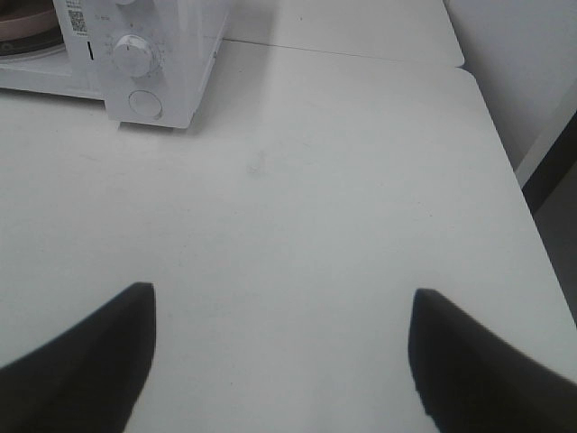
Query: How much extra depth does the spot at pixel 80,84 have over the spot at pixel 157,265 (mm)? Leave out the unit.
Result: 80
Query: Let me know the depth of the spot at pixel 290,225. I need it in mm. Leave out the unit.
Result: 446
Query: How far is the spot at pixel 229,225 away from the spot at pixel 100,64 (mm)? Leave out the unit.
Result: 213
Query: Is the spot at pixel 100,64 nearer than 700 millimeters to the camera or not?
Result: Yes
Query: Given the spot at pixel 229,225 and the spot at pixel 15,400, return the one farther from the camera.
Result: spot at pixel 229,225
